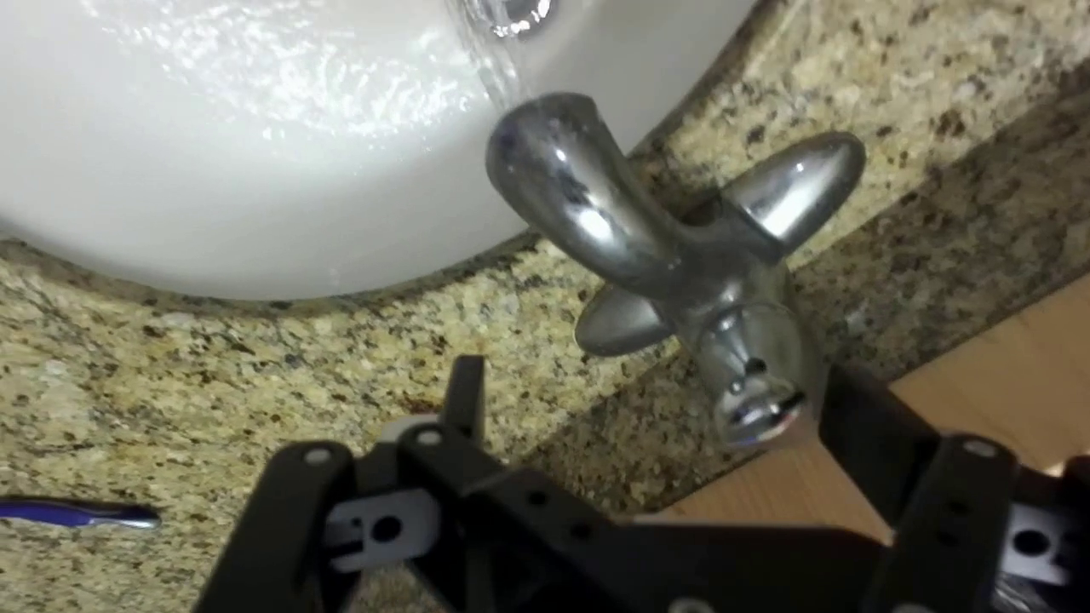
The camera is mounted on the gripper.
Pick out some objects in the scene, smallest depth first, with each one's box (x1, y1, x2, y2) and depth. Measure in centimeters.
1. chrome faucet: [486, 94, 865, 447], 23.6 cm
2. purple toothbrush: [0, 496, 161, 530], 36.6 cm

